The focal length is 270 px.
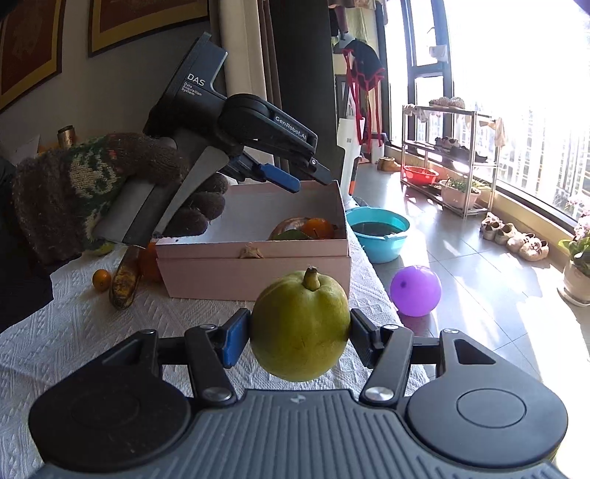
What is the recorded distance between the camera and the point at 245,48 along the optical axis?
51.7cm

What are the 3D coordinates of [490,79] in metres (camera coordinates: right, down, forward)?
(1.520, -1.336, 1.458)

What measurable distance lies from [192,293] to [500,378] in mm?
283

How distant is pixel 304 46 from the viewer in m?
0.81

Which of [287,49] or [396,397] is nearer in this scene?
[396,397]

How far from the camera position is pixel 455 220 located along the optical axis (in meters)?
1.67

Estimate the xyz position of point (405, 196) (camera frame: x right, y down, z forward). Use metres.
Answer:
(0.889, -0.424, 2.119)

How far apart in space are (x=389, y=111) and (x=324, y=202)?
3.19 m

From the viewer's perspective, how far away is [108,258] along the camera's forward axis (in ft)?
1.26

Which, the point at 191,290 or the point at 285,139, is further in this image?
the point at 191,290

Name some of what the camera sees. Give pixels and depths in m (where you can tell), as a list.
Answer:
- leaf [291,233]
- small orange [101,279]: 0.296 m
- open pink box [257,273]: 0.260 m
- white tablecloth [73,332]: 0.231 m
- metal shoe rack [450,158]
- green pear [301,317]: 0.105 m

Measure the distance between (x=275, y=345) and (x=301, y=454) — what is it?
6.8 centimetres

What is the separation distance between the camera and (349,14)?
2.19 meters

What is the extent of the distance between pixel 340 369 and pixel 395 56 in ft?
11.80

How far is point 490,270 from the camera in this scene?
1148 mm

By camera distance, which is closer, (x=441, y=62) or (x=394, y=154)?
(x=441, y=62)

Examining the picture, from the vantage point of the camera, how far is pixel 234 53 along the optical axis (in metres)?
0.52

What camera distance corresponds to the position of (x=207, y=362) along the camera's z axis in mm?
69
